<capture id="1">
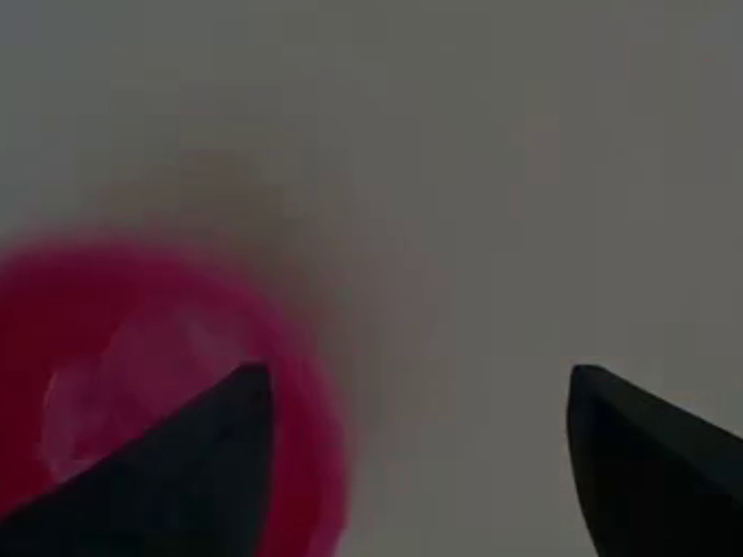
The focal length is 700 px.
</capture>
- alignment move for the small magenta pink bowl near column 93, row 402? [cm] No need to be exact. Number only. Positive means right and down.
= [-10, +7]
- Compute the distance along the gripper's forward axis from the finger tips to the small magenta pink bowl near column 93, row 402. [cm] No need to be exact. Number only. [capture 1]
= 11
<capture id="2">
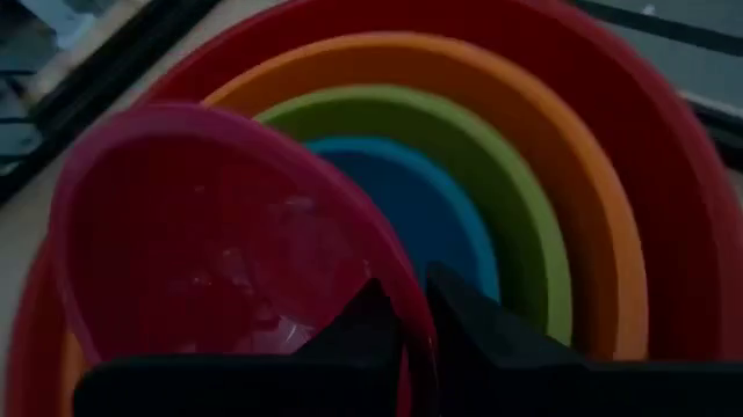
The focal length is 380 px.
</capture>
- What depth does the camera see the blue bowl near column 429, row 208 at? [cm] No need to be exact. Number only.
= 18
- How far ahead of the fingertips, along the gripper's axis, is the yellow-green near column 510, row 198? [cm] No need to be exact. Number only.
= 5
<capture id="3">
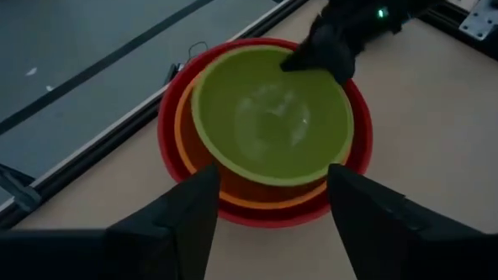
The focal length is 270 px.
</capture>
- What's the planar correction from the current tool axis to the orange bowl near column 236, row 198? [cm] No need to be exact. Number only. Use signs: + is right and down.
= [-3, +12]
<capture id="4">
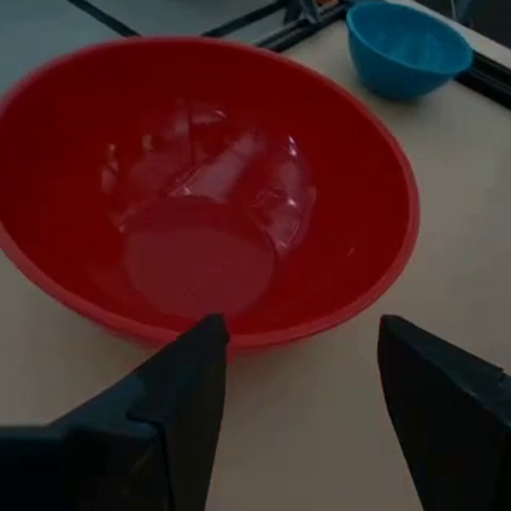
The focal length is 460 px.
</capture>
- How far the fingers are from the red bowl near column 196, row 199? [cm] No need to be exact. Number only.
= 27
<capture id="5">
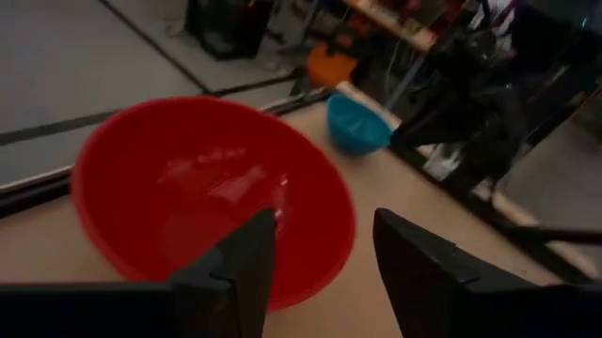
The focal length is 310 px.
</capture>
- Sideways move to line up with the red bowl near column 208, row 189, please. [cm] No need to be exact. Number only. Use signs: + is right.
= -12
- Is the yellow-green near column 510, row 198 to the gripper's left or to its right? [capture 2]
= right
